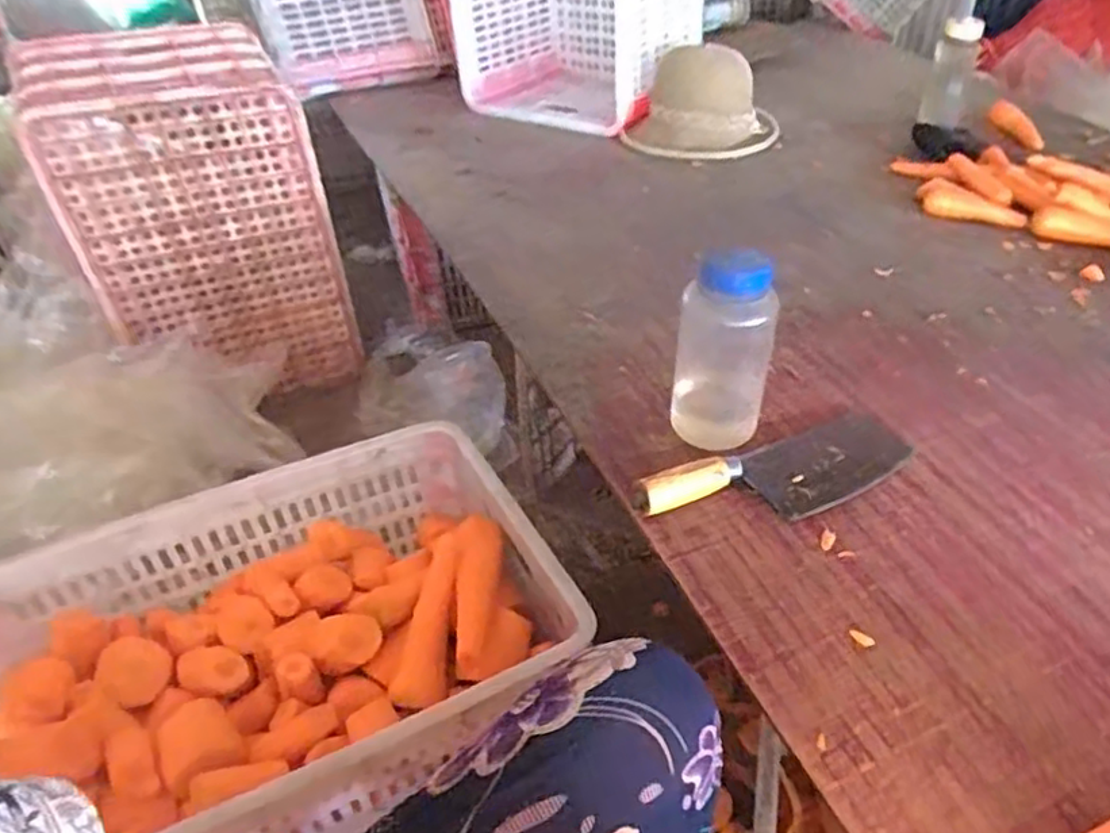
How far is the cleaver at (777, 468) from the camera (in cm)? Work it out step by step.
Edge pixels: (642, 514), (898, 433)
Actual size ≈ 23.3 cm
Size in pixels = √((898 − 642)² + (514 − 433)²) = 269 px
Focal length ≈ 790 px
Distance from the camera = focal length × actual size / size in pixels = 790 × 23.3 / 269 = 68.4 cm
